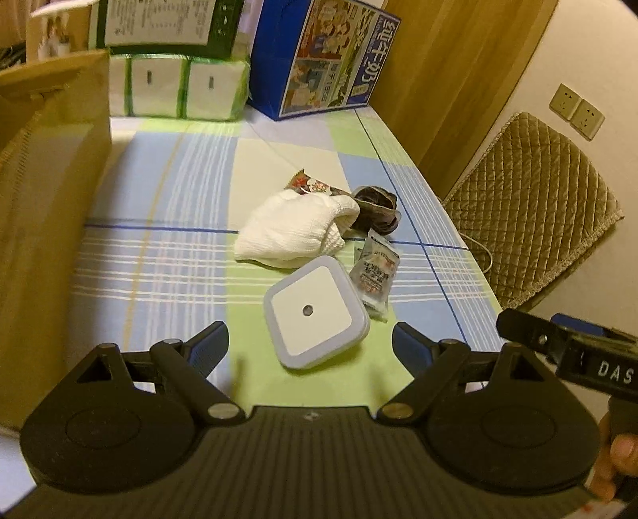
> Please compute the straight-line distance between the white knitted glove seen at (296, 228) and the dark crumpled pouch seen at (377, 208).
roughly 90 millimetres
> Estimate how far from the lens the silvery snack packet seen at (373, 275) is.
roughly 254 millimetres
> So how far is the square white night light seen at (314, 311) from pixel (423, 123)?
roughly 729 millimetres
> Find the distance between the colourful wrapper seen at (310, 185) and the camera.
roughly 320 millimetres
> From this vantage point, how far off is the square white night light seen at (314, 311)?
roughly 191 millimetres
